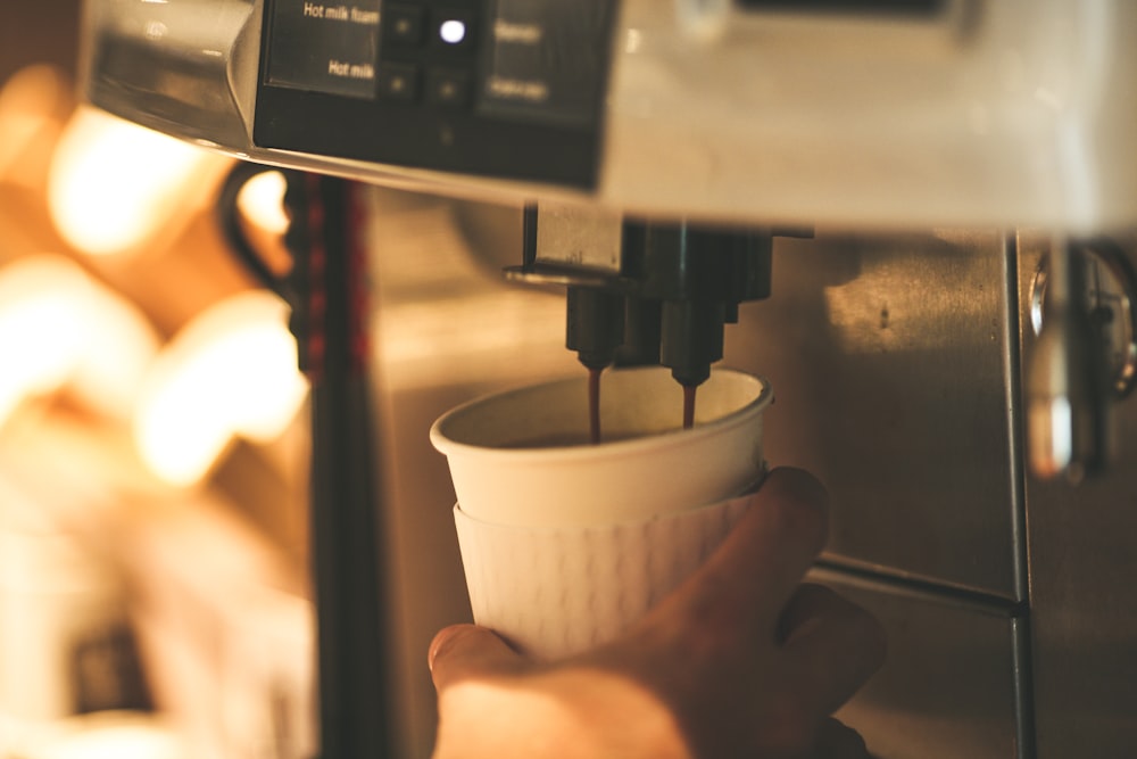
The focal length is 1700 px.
what's the real distance the surface at (962, 455) to the coffee dispensing spout at (645, 283)
(in centimetres) A rough figure will do. Digits only.
15
The coffee dispensing spout at (645, 283) and the surface at (1013, 420): which of them is farther from the lens?
surface at (1013, 420)
So how far away from us is the white paper cup at (595, 497) in this picture? (in centimetres) A rough figure will do. Digits only.
45
What's the distance to the black nozzle at (691, 339) from the camera position? (in centimetres) A rough figure will do. Digits only.
46
distance from camera to the cup rim at (597, 448)? (in centimetres) A rough figure will do. Digits only.
44
